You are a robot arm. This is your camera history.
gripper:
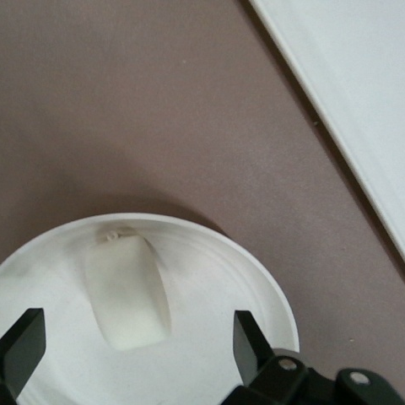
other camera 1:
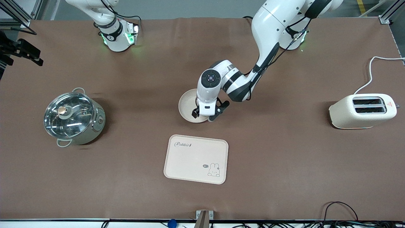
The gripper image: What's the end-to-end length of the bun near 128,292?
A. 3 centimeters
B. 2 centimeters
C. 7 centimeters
C.
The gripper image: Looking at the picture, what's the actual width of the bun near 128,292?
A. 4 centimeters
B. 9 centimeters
A.
